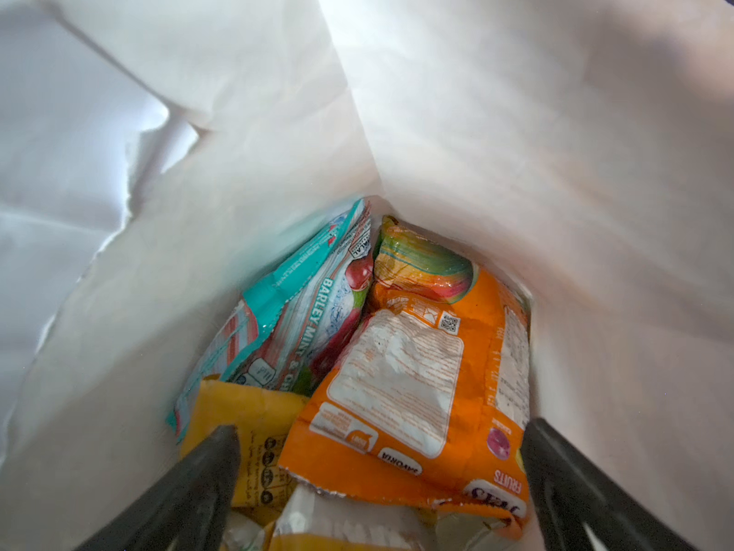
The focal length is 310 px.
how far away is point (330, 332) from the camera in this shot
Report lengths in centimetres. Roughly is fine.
It's roughly 17 cm from the lens.

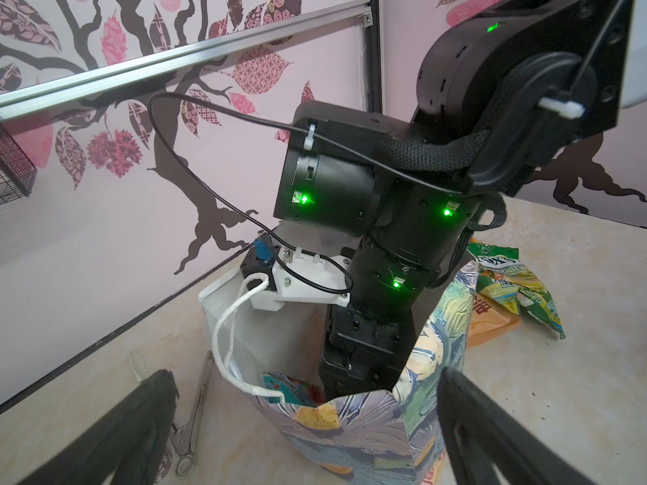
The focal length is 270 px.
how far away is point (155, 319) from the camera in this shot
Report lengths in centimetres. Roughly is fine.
It's roughly 56 cm from the lens.

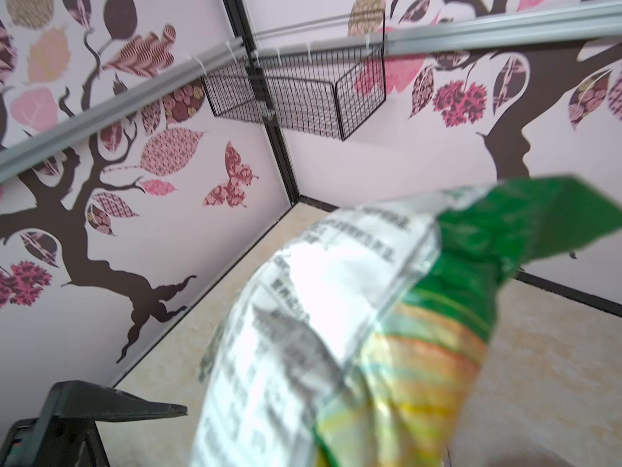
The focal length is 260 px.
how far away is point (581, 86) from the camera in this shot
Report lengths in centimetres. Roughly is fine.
It's roughly 36 cm from the lens.

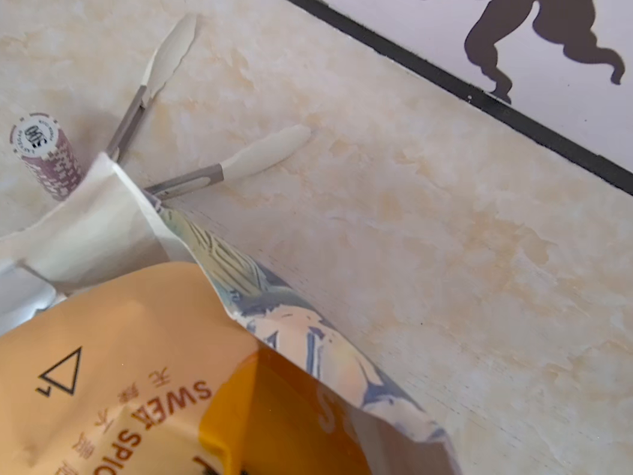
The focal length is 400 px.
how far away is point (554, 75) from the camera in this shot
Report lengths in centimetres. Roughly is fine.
It's roughly 47 cm from the lens.

